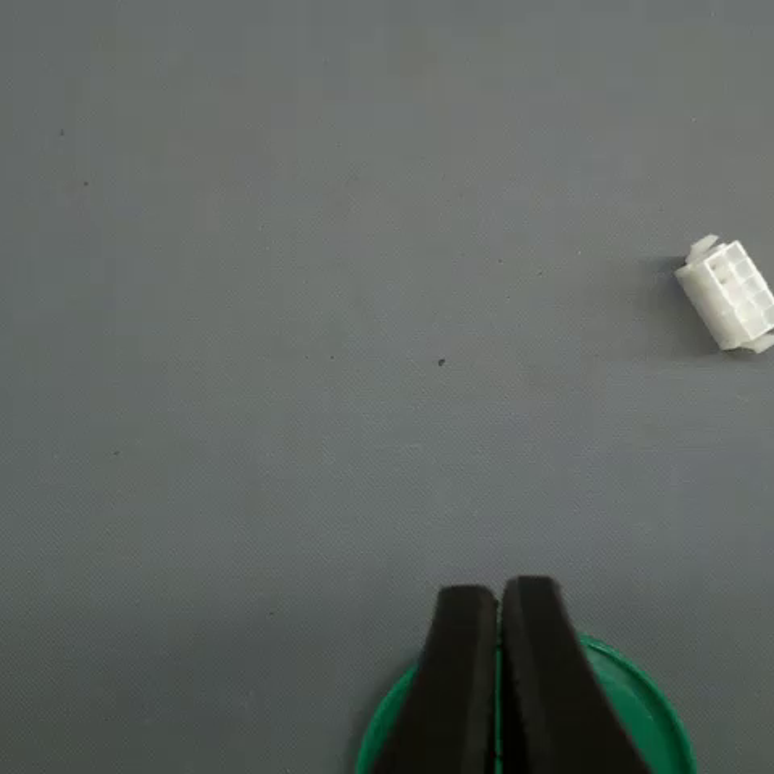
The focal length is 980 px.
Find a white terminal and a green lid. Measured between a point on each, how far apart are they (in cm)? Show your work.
White terminal: at (721, 281), depth: about 24.0 cm
Green lid: at (642, 710), depth: about 25.4 cm
Offset across the image: about 11.0 cm
Depth offset = 25.4 - 24.0 = 1.4 cm
Distance = sqrt(offset across the image^2 + depth offset^2) = sqrt(11.0^2 + 1.4^2) = 11.1 cm
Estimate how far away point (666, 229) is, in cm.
25.7
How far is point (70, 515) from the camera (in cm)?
25.8
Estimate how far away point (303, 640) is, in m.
0.257
